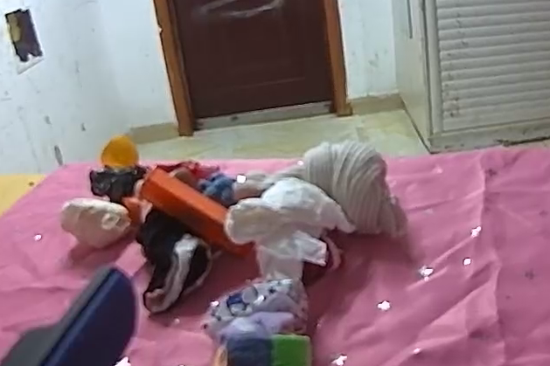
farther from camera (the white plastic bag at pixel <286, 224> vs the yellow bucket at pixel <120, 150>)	The yellow bucket.
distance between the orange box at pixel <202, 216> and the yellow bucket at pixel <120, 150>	21.9 centimetres.
